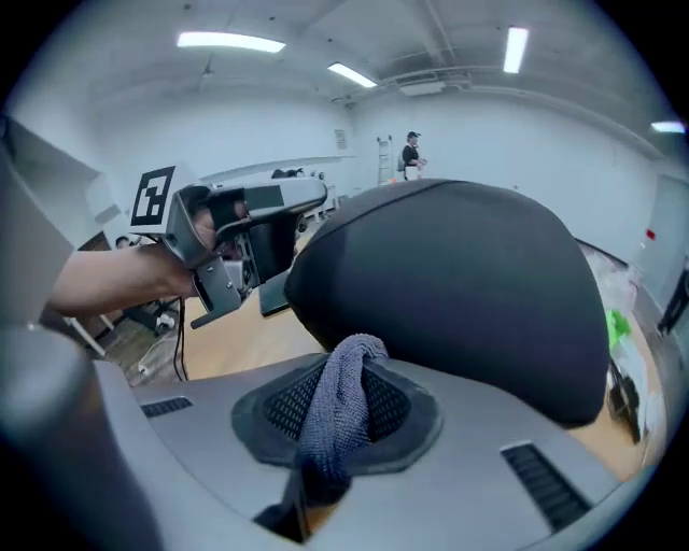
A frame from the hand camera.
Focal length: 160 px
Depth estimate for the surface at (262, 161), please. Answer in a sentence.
It's 2.62 m away.
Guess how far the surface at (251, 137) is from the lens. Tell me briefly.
Around 2.28 m.
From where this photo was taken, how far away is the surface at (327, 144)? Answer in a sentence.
It's roughly 3.55 m from the lens.
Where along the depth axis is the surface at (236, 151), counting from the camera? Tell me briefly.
About 2.20 m from the camera.
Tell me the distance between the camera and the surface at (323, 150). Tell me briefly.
Around 3.53 m.
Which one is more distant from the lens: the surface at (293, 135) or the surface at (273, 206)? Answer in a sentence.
It would be the surface at (293, 135).
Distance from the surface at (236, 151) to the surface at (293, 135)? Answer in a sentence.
It's about 1.34 m.
